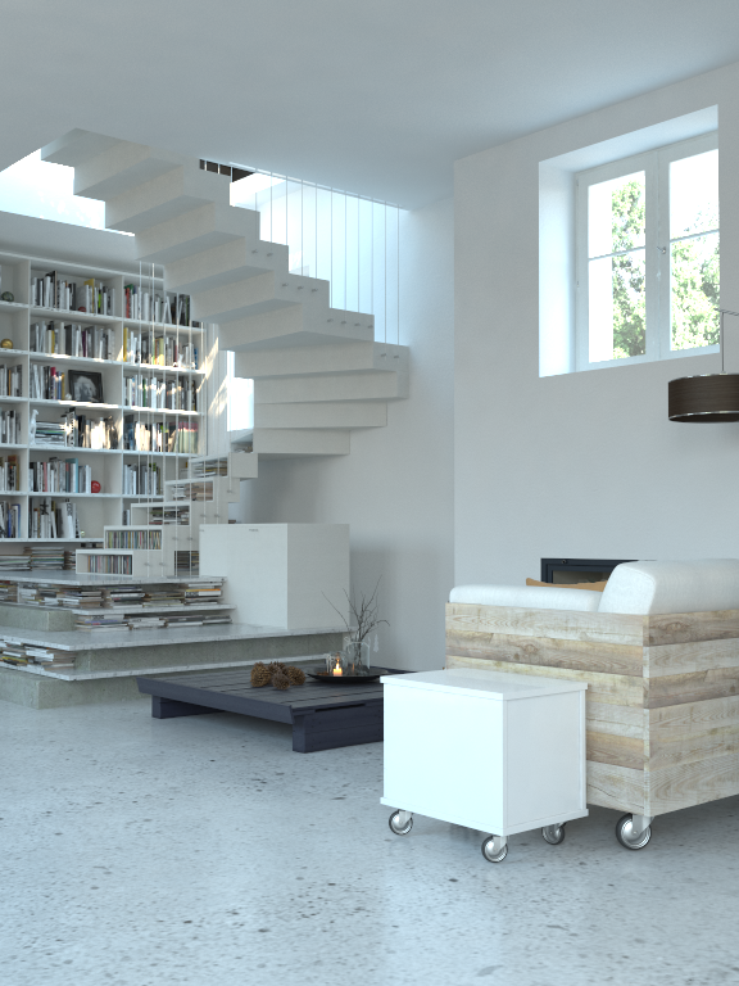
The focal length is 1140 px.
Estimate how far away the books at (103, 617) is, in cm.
707.6
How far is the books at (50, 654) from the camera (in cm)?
644.7
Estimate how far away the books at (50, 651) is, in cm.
644.8
